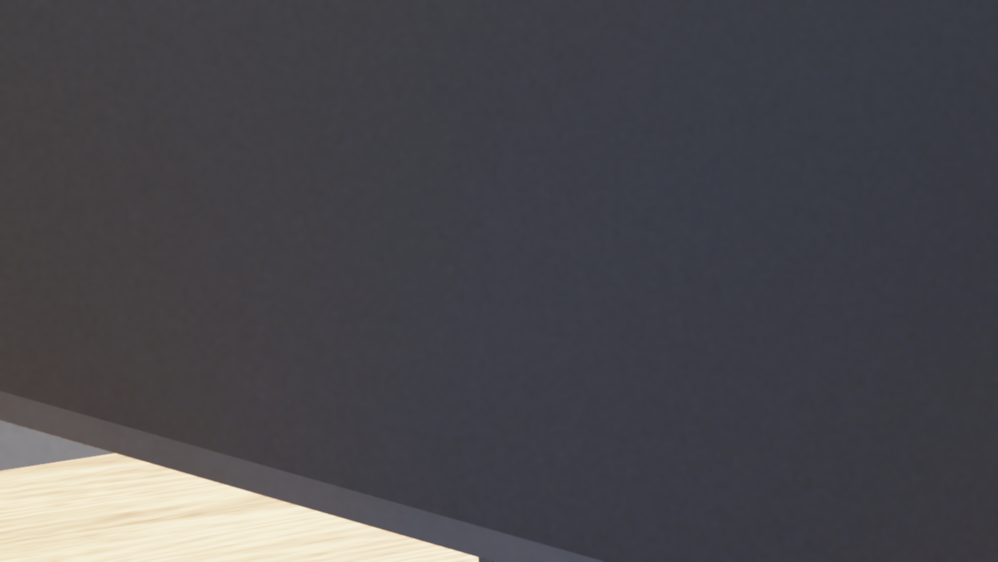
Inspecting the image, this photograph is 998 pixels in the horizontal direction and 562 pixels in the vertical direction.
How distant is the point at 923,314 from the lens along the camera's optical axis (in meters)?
0.76

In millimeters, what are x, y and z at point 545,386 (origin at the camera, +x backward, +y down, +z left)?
(-823, 29, -13)

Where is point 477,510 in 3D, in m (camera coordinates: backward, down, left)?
(-0.854, 0.065, 0.006)

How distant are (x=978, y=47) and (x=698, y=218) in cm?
9.3

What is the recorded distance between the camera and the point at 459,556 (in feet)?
3.54

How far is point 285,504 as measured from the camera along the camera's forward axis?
110.5 cm

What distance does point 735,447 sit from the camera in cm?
80.5

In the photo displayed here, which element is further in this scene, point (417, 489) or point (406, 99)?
point (417, 489)

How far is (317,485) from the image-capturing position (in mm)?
876

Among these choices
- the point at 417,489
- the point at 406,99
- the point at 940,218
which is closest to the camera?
the point at 940,218

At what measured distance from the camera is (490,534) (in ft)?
2.81

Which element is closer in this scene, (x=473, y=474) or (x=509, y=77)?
(x=509, y=77)

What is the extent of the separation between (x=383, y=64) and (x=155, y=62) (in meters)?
0.07

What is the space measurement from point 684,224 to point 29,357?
0.747ft

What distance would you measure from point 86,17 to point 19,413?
0.469 ft

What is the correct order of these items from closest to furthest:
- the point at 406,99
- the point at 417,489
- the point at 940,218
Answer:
the point at 940,218
the point at 406,99
the point at 417,489

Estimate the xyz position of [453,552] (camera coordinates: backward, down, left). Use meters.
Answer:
(-1.081, 0.097, 0.016)

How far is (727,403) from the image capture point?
800 mm

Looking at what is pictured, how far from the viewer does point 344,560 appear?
107.5 cm

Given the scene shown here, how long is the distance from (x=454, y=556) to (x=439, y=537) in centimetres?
21.5

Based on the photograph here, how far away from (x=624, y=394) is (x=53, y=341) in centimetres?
18.5

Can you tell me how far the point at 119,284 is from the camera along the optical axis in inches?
34.35
